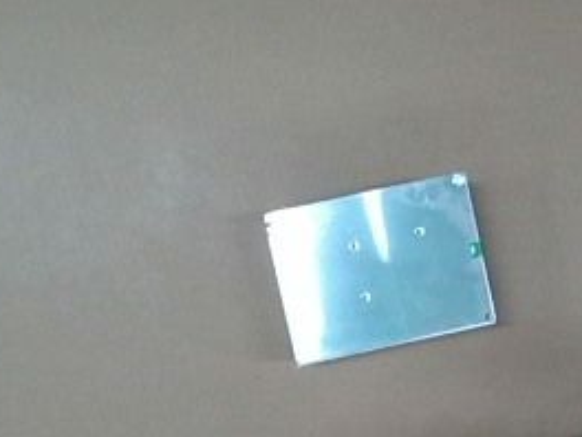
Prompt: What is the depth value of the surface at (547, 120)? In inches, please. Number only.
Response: 22.6

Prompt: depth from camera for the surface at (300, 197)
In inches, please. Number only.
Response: 23.0

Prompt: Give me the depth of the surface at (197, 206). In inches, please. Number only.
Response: 23.2

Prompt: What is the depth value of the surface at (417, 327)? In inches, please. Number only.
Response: 21.0

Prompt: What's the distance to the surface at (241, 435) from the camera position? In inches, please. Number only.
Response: 22.7

